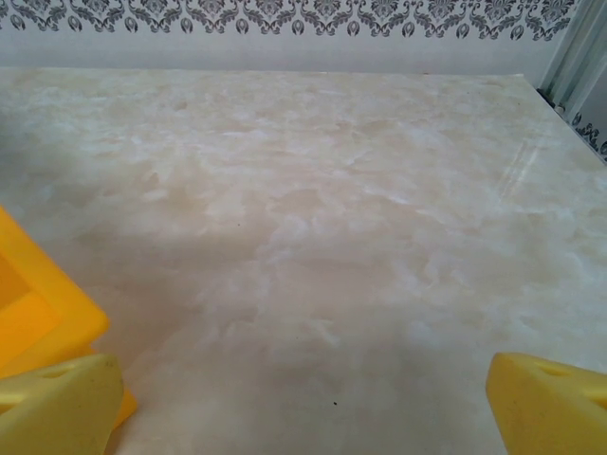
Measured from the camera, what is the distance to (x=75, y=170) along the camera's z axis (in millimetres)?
288

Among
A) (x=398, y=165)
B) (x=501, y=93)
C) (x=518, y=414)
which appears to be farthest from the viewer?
(x=501, y=93)

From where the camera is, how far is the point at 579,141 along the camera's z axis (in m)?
0.333

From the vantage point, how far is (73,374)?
7.7 cm

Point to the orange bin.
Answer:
(38, 303)

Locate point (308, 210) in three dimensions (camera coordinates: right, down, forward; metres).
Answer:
(0.004, -0.014, 0.262)

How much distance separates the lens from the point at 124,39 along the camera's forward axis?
40.1 centimetres

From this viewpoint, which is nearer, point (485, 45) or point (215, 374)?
point (215, 374)

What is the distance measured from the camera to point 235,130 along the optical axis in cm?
33.1

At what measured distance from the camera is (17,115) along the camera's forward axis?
0.342 metres

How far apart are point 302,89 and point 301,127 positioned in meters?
0.073

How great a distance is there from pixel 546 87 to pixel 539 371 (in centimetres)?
46.3

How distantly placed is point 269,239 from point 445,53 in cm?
32.1

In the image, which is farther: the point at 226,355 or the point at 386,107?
the point at 386,107

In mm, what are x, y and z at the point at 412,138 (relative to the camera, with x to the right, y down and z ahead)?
(95, -82, 328)

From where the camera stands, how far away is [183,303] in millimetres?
208

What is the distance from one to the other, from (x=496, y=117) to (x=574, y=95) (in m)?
0.123

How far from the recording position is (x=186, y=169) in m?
0.292
